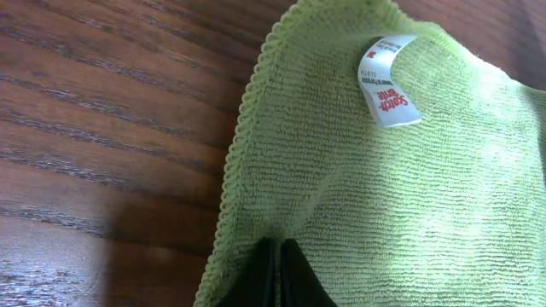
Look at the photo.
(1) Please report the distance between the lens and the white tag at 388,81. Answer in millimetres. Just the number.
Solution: 107
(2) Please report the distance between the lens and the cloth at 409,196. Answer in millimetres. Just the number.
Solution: 117
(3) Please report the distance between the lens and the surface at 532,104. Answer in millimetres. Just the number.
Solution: 153
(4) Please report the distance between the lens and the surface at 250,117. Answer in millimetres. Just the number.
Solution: 94
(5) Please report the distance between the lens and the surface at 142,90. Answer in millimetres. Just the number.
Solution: 88
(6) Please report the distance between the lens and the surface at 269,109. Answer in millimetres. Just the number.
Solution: 96
